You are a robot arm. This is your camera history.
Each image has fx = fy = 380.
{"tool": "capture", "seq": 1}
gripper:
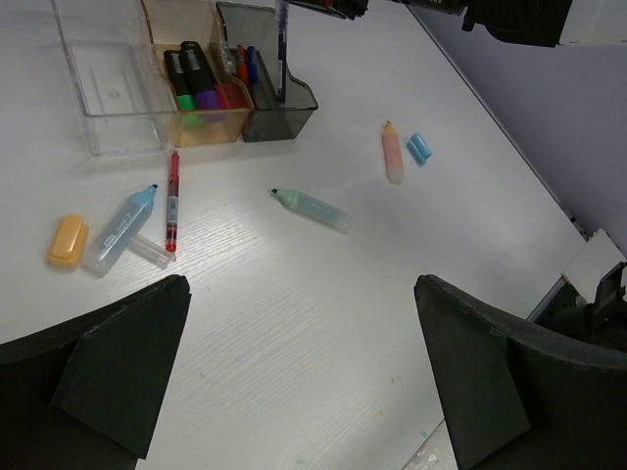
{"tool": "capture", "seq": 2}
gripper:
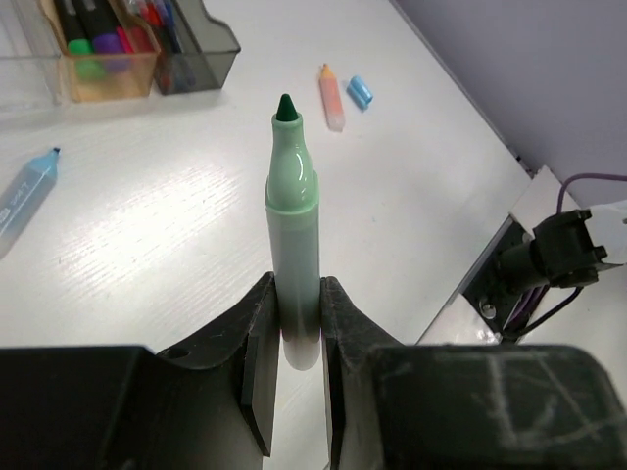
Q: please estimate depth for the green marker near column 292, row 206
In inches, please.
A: Around 3.7 inches.
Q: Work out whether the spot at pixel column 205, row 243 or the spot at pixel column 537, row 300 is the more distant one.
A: The spot at pixel column 537, row 300.
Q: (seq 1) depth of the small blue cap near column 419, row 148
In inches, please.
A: Around 22.5 inches.
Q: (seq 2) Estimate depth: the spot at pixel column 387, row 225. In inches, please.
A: Around 19.3 inches.
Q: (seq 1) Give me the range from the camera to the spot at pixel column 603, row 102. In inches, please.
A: Around 24.9 inches.
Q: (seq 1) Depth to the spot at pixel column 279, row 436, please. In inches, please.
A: Around 13.7 inches.
